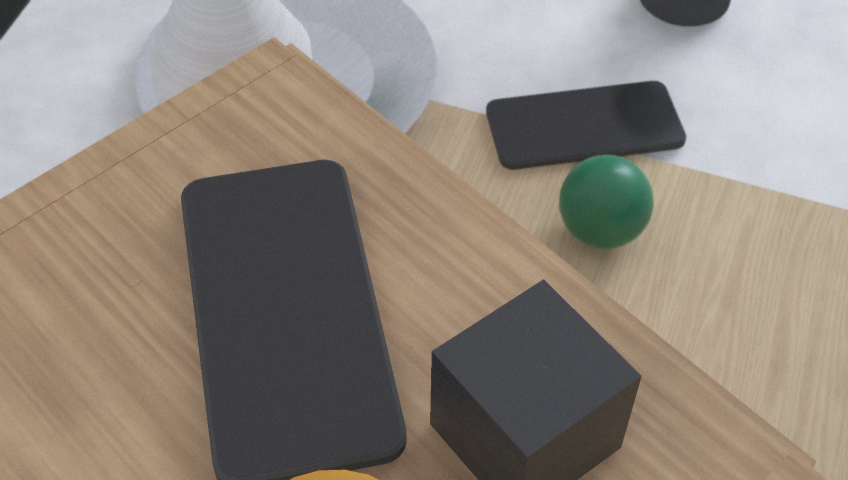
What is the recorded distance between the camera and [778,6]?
1027mm

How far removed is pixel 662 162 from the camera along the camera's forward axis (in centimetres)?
91.5

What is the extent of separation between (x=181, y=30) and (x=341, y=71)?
360 mm

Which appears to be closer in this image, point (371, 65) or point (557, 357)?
point (557, 357)

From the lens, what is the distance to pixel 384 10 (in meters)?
0.997

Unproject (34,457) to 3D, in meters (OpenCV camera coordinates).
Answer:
(-0.140, 0.078, 0.429)

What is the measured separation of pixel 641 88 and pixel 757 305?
0.212 m

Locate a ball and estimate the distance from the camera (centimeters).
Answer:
[606, 201], 81.4 centimeters

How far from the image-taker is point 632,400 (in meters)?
0.405

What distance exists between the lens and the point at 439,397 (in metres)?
0.416

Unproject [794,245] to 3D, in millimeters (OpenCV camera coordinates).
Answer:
(268, 4, 866)

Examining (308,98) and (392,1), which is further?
(392,1)

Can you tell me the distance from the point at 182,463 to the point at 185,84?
25.4 cm

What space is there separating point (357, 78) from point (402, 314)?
1.708 feet

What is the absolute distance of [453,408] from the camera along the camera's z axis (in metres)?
0.410

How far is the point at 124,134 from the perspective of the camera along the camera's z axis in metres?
0.526

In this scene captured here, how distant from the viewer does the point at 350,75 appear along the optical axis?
3.164 feet

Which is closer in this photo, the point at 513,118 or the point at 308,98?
the point at 308,98
